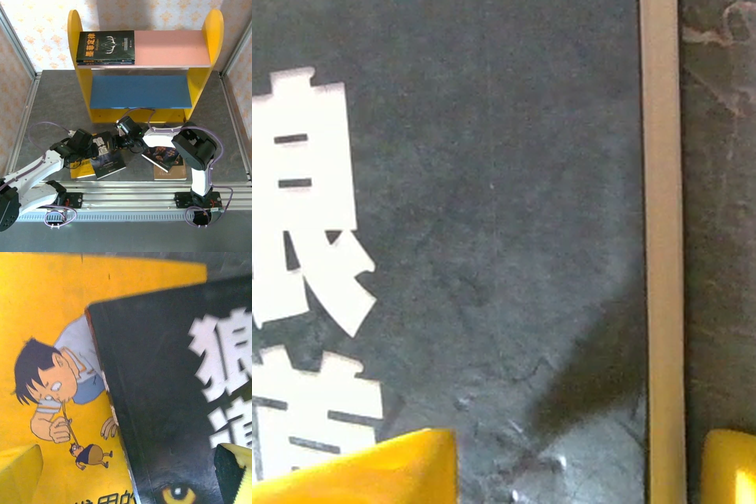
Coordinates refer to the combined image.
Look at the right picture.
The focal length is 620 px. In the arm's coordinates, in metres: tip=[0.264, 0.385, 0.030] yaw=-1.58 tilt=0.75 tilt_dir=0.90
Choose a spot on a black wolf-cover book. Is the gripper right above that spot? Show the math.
Black wolf-cover book: pixel (434, 171)
Spot straight below the gripper: (584, 459)
Error right in the picture ≈ -0.018 m
Error up in the picture ≈ 0.044 m
Picture right, in the arm's axes = (cos(yaw), sin(yaw)) = (cos(-1.58), sin(-1.58)) = (-0.009, -1.000)
Picture up, in the arm's axes = (-sin(yaw), cos(yaw)) = (1.000, -0.009)
Move = error right · picture right + error up · picture up = -0.018 · (-0.009, -1.000) + 0.044 · (1.000, -0.009) = (0.044, 0.018) m
New position = tip + move = (0.264, 0.385) + (0.044, 0.018) = (0.308, 0.403) m
Length of the move = √(0.044² + 0.018²) = 0.048 m
Lined up (within 0.02 m)? 0.048 ≥ 0.02, so no
